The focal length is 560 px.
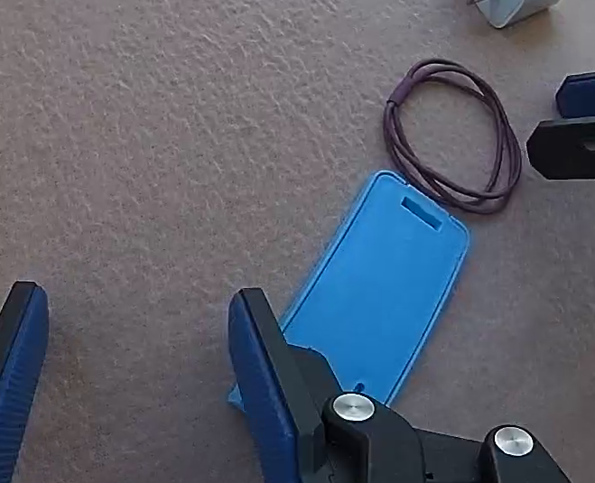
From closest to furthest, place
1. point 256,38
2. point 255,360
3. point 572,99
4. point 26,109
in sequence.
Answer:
point 255,360 < point 26,109 < point 256,38 < point 572,99

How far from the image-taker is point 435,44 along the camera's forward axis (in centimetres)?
18.6

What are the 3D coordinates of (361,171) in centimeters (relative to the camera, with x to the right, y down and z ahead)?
(1.9, -2.0, 16.1)

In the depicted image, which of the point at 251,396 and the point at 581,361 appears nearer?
the point at 251,396

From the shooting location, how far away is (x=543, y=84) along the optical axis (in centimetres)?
19.8

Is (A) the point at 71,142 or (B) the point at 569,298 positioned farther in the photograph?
(B) the point at 569,298

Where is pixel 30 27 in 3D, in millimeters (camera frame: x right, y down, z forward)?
(-78, -63, 142)

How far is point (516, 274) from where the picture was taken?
16.8 centimetres

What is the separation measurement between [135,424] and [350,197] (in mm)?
83

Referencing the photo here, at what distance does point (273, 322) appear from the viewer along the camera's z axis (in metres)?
0.112

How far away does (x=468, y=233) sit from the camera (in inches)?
6.52

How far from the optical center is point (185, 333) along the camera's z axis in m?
0.133

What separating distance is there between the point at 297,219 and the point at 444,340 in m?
0.055

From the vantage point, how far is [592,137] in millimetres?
150

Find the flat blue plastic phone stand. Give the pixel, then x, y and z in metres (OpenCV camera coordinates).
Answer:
(378, 277), at (0.022, 0.010, 0.148)

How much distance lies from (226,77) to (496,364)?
11.7cm

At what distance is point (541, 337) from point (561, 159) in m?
0.054

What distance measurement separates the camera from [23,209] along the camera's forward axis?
0.128 meters
